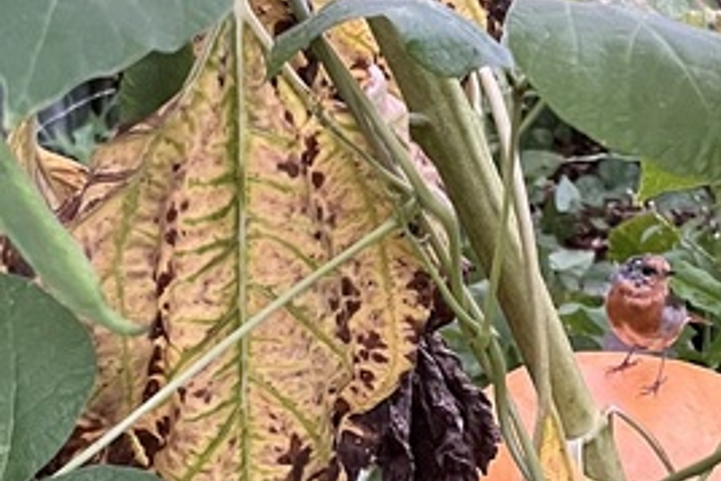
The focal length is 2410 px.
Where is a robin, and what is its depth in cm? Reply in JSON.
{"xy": [644, 310], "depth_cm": 185.0}
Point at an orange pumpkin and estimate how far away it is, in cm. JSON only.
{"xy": [679, 444], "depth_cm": 168.4}
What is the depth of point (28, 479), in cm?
106.5
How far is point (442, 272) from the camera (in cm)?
126.5
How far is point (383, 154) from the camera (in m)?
1.22
